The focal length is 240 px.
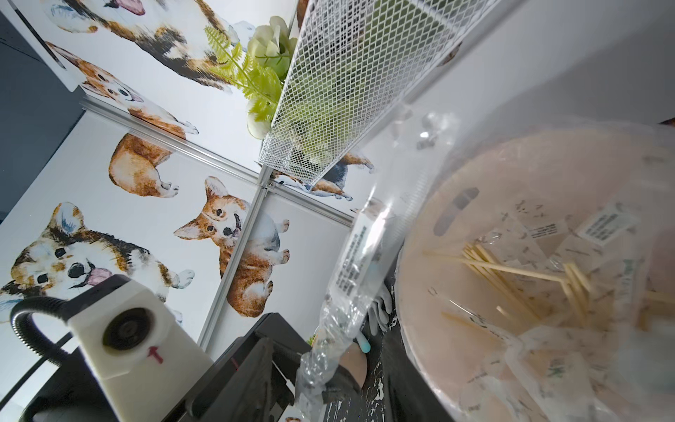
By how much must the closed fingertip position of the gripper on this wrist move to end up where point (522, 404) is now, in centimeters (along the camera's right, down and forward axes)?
(9.8, 4.3, 3.0)

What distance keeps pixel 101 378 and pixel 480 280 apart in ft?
0.97

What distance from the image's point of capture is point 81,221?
0.62m

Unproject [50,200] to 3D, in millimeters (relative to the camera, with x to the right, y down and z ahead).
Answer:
(-714, -34, 607)

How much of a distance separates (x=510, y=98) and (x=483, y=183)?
20.6 centimetres

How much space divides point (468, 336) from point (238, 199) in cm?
73.3

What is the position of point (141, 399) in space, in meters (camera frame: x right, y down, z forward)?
(-0.100, 0.093, 0.127)

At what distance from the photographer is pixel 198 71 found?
0.47 meters

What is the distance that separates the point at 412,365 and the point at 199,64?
55.7 cm

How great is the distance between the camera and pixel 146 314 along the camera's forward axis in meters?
0.12

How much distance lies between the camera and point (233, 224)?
0.77 m

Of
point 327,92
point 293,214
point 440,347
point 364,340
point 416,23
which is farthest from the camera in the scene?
point 293,214

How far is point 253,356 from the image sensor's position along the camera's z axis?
0.257 feet

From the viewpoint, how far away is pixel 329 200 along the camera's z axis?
83.6 cm

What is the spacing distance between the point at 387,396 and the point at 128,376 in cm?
12.9

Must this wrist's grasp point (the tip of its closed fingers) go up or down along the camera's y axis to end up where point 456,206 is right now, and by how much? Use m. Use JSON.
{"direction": "up", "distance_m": 0.058}

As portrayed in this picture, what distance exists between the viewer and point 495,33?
277 mm

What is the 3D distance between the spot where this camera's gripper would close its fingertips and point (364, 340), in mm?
591

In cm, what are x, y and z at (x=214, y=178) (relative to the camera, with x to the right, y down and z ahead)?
(-37.0, -10.9, 77.2)

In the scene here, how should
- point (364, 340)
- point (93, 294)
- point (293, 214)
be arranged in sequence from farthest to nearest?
1. point (293, 214)
2. point (364, 340)
3. point (93, 294)

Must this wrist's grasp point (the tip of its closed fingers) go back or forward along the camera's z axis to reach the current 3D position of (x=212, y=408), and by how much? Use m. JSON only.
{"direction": "back", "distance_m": 0.034}

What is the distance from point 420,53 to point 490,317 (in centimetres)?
22.3

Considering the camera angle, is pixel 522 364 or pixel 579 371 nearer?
pixel 579 371

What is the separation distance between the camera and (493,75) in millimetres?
320

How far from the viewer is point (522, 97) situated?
33.3cm

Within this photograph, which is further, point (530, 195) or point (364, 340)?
point (364, 340)

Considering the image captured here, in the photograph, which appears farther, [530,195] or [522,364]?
[530,195]
